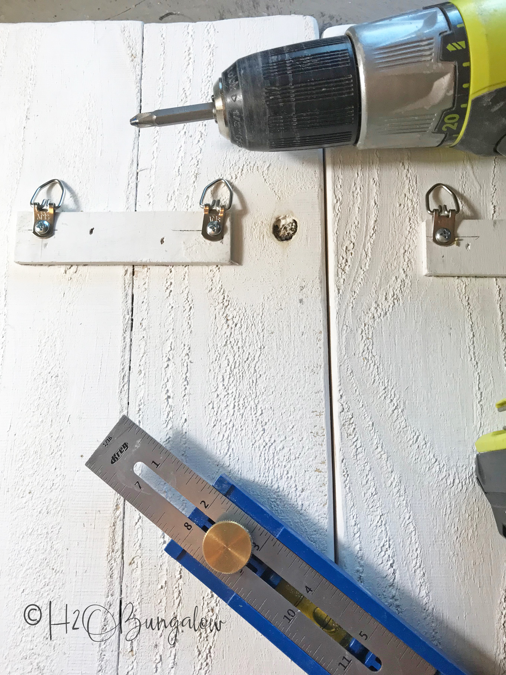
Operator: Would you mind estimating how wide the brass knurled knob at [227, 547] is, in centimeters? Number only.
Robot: 1.8
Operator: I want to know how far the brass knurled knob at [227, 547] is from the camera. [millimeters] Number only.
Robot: 213
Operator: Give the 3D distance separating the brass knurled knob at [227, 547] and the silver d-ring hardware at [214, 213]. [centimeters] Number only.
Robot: 14.1
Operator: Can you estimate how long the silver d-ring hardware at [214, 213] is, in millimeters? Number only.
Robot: 28
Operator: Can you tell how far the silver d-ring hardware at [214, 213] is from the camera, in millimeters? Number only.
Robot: 253
